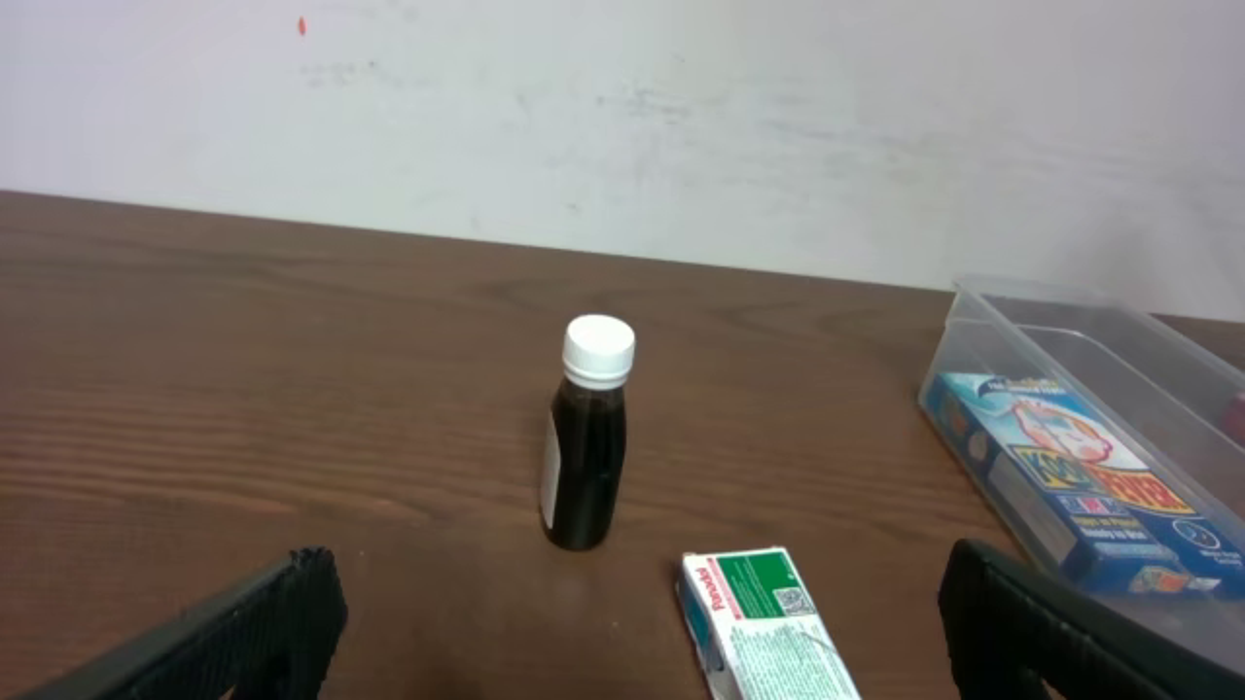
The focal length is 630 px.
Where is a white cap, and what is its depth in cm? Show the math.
Location: (598, 349)
Opposite edges: (593, 389), (602, 316)
Size in the image = sqrt((602 - 593)^2 + (389 - 316)^2) = 74 px
True size ≈ 3.2 cm
Depth = focal length * true size / size in the image = 630 * 3.2 / 74 = 27.2 cm
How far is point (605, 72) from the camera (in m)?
0.536
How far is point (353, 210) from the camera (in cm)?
58.8
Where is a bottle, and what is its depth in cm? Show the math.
Location: (586, 444)
Opposite edges: (550, 428), (625, 437)
Size in the image = sqrt((625 - 550)^2 + (437 - 428)^2) = 76 px
True size ≈ 3.4 cm
Depth = focal length * true size / size in the image = 630 * 3.4 / 76 = 28.2 cm
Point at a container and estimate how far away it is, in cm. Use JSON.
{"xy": [1117, 378], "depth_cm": 42.0}
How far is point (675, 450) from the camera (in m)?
0.386
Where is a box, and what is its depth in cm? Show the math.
Location: (767, 652)
Opposite edges: (698, 653), (815, 609)
Size in the image = sqrt((815 - 698)^2 + (653 - 609)^2) = 125 px
True size ≈ 5.1 cm
Depth = focal length * true size / size in the image = 630 * 5.1 / 125 = 25.7 cm
